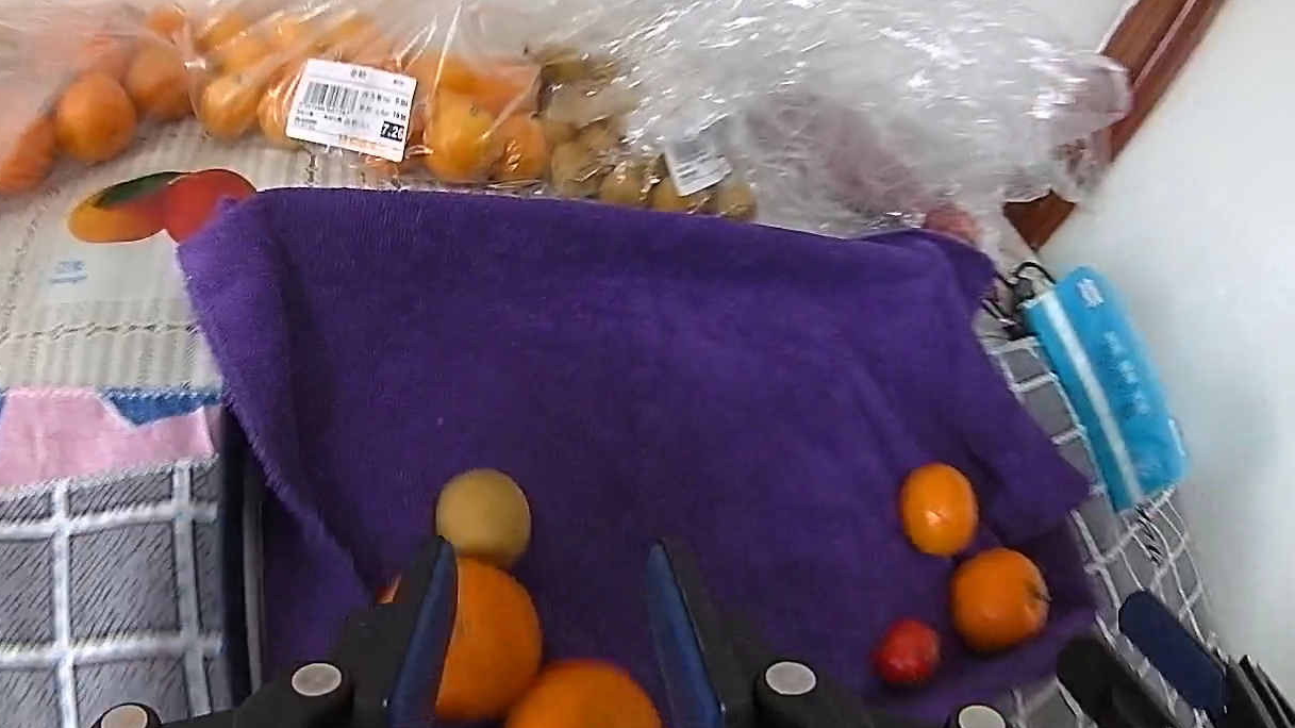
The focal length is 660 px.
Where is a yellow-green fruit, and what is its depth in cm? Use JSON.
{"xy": [483, 516], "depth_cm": 16.9}
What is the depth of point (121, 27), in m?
0.224
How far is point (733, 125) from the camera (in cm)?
26.9
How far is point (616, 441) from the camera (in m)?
0.222
